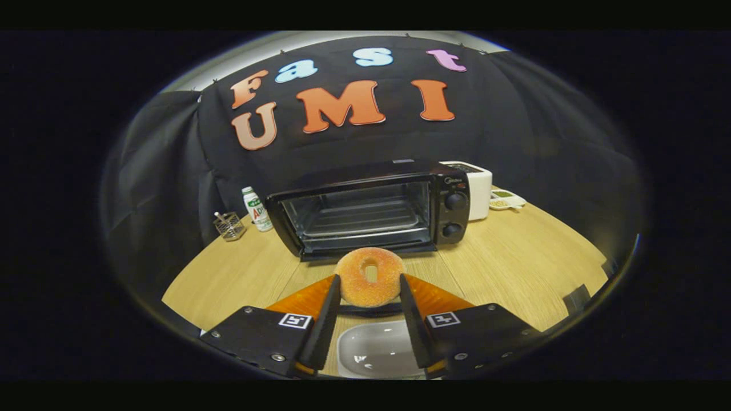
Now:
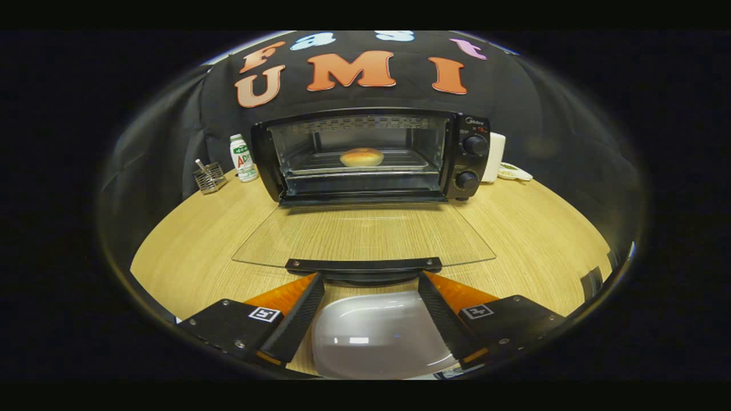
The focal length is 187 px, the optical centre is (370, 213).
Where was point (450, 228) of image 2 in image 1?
[439, 271]
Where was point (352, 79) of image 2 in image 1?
[343, 117]
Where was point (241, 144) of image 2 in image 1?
[253, 197]
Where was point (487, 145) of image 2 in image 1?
[467, 199]
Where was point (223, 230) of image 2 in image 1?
[253, 281]
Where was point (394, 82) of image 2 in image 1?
[383, 117]
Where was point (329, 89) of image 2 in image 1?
[324, 131]
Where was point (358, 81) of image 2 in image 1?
[350, 119]
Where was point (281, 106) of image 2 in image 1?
[282, 149]
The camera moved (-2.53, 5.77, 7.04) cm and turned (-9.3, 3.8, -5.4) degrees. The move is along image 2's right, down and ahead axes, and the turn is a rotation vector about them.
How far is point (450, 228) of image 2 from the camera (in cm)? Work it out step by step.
Match in image 1: (439, 271)
Lens distortion: too large to triangulate
Depth: about 25.7 cm
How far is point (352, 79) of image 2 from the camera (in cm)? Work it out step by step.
Match in image 1: (343, 117)
Lens distortion: too large to triangulate
Depth: about 63.7 cm
